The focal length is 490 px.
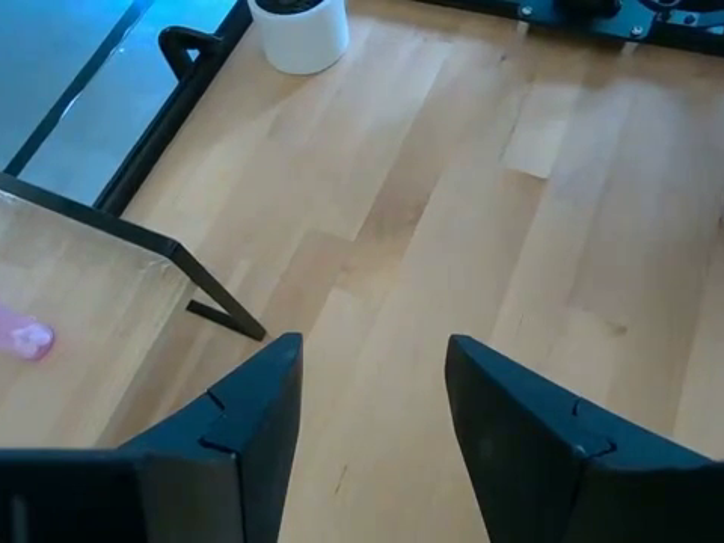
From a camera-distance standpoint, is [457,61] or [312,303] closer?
[312,303]

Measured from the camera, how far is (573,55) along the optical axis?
0.52 metres

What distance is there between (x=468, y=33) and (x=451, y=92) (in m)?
0.09

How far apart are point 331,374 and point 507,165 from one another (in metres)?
0.26

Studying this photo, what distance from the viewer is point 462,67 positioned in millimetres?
528

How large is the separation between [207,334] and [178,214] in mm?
135

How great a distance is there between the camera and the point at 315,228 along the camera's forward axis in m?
0.47

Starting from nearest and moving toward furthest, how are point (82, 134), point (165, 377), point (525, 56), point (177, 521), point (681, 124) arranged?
1. point (177, 521)
2. point (165, 377)
3. point (681, 124)
4. point (525, 56)
5. point (82, 134)

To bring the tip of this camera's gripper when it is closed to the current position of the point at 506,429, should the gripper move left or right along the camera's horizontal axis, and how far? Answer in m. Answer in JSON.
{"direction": "right", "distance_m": 0.019}

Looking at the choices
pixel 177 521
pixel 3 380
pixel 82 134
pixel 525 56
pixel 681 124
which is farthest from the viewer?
pixel 82 134

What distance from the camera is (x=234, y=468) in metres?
0.06

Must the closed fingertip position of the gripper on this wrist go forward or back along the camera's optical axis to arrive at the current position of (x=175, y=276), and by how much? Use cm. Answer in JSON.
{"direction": "forward", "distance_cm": 18.0}

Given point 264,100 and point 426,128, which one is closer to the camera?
point 426,128

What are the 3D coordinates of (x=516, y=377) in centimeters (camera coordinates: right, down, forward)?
(2.5, 1.8, 8.2)

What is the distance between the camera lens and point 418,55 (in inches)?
21.34

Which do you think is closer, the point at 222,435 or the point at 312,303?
the point at 222,435

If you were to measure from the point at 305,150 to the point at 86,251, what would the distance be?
0.847ft

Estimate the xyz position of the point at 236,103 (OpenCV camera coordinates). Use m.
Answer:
(-0.142, -0.189, 0.540)

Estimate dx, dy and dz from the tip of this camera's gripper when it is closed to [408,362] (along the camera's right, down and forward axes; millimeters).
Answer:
(34, 55, 295)

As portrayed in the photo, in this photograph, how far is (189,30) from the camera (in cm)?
54.8

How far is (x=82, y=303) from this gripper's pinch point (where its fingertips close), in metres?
0.25

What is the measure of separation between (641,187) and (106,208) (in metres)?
0.51

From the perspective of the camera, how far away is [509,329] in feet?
1.34

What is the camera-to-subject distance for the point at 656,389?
0.38 m

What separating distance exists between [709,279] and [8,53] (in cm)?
264.9

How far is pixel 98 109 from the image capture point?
1.81 meters

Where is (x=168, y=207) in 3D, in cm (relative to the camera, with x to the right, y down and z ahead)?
(-20.1, -6.6, 49.2)
